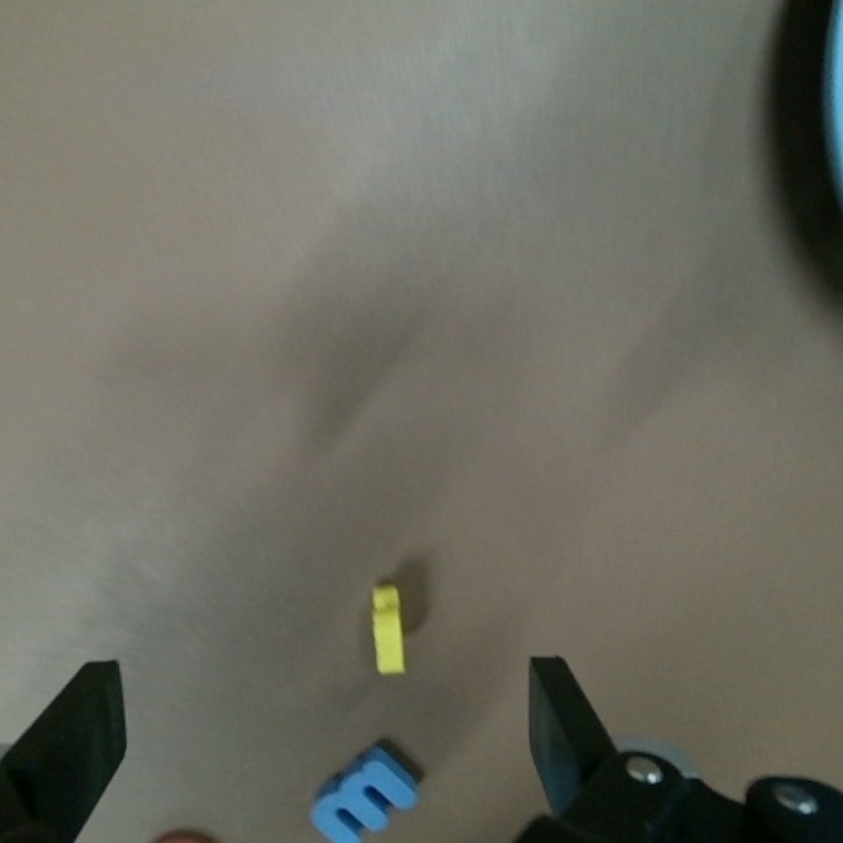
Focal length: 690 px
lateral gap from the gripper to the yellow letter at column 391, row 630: right 1.7 centimeters
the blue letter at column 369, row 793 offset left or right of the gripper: right 1.0 centimeters
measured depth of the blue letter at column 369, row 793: 24.8 centimeters
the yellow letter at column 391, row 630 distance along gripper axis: 5.3 centimeters
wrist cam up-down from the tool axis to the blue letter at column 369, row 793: down 8.6 centimeters
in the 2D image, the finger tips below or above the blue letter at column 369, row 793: above
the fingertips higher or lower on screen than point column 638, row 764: higher
